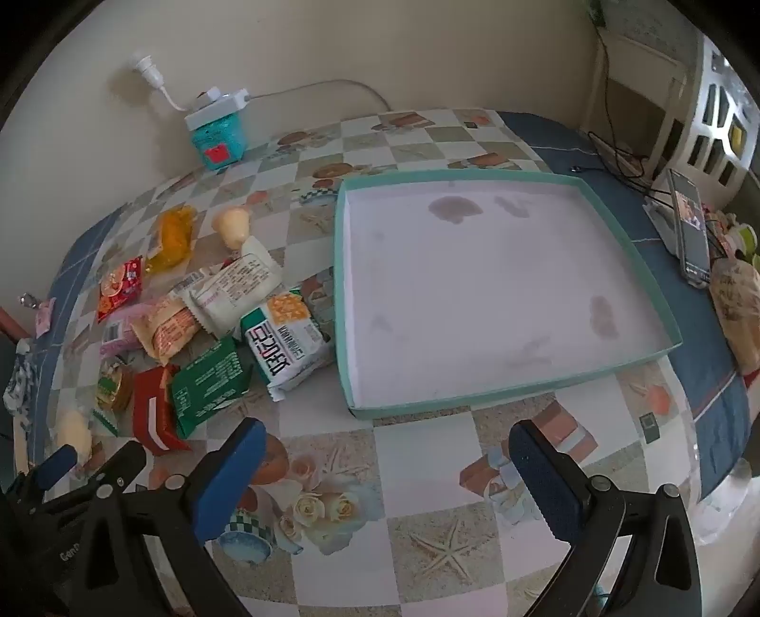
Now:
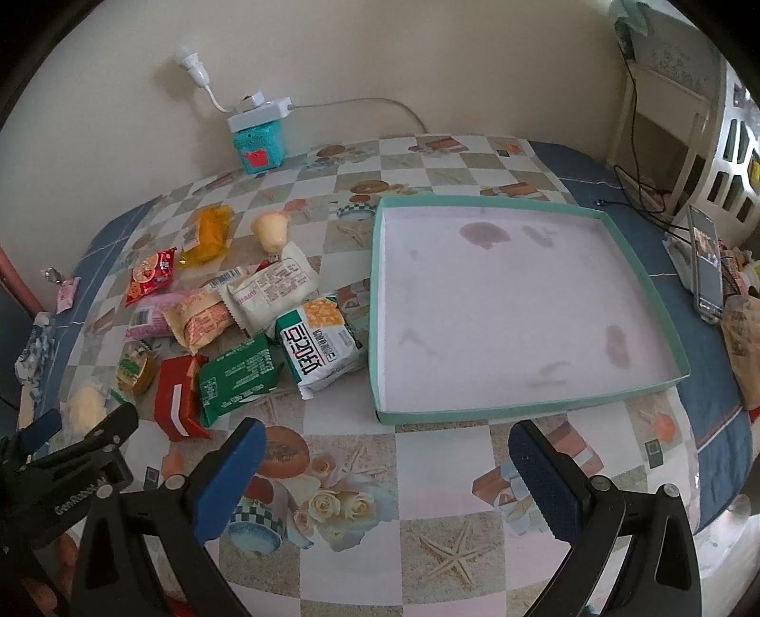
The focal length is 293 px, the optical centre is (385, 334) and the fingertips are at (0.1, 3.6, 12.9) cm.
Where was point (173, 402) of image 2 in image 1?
[149, 416]
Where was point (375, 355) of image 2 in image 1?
[344, 347]
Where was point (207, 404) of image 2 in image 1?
[182, 415]
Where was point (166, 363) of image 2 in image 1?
[140, 377]
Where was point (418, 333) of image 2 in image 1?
[388, 319]
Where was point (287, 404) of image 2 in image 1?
[262, 407]
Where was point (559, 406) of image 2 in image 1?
[547, 385]
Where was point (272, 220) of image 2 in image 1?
[233, 216]
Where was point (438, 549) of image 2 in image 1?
[429, 546]
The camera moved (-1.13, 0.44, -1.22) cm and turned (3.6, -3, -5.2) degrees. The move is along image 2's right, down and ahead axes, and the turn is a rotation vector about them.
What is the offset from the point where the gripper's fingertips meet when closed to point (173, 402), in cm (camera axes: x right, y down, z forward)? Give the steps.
Match in image 1: (149, 416)
Lens distortion: too large to triangulate
Depth by eye ≈ 18.5 cm
Right of the camera ≈ -17.0 cm
Down from the camera ≈ 5.4 cm
From the fingertips = (right, down, depth) − fingertips = (-17.0, 5.4, 18.5) − (0.1, 3.6, 12.9) = (-17.1, 1.8, 5.6) cm
Between the fingers? no
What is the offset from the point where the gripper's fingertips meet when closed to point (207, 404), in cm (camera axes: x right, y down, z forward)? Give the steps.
Match in image 1: (182, 415)
Lens distortion: too large to triangulate
Depth by eye ≈ 18.5 cm
Right of the camera ≈ -13.2 cm
Down from the camera ≈ 5.2 cm
From the fingertips = (right, down, depth) − fingertips = (-13.2, 5.2, 18.5) − (0.1, 3.6, 12.9) = (-13.3, 1.6, 5.6) cm
Between the fingers? no
